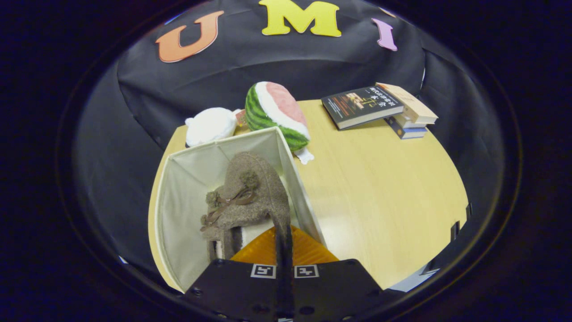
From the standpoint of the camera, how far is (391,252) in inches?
7.35

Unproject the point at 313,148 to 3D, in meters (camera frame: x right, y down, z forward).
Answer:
(0.064, -0.048, 0.393)

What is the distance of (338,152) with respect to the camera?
377mm

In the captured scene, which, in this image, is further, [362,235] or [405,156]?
[405,156]

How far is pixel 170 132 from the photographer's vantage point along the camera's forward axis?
585 millimetres

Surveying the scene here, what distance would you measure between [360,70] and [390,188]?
0.682 metres

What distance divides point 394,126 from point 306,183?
0.422 m

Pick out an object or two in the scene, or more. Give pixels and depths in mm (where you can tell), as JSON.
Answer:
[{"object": "brown fuzzy shoe", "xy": [250, 192]}, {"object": "watermelon-slice plush", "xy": [277, 113], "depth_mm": 304}, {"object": "light wooden table", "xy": [384, 192], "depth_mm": 287}, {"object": "white plush toy", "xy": [210, 126], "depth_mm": 329}, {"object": "open cream fabric storage box", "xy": [179, 210], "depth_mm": 168}]

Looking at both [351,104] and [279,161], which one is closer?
[279,161]

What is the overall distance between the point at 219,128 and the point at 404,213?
0.530m

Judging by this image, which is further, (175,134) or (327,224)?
(175,134)

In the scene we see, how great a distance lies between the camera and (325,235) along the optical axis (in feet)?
0.800

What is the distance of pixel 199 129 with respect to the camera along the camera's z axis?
0.325 metres

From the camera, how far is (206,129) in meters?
0.324

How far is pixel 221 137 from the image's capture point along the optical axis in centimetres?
34.5

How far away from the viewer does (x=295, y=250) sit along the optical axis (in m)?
0.092

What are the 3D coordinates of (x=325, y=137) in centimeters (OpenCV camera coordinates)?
(10.6, -9.1, 42.0)

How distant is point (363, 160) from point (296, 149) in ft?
0.609
